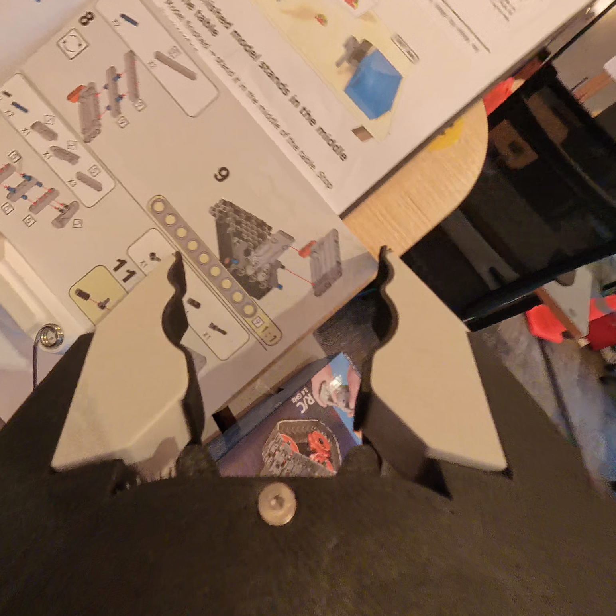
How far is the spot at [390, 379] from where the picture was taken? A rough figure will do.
8 centimetres
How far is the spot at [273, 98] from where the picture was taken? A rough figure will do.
14 centimetres
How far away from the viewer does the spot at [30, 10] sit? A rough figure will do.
12 centimetres
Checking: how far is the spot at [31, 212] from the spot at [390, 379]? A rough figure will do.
17 centimetres
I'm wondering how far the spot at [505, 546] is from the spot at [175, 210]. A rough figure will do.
15 centimetres
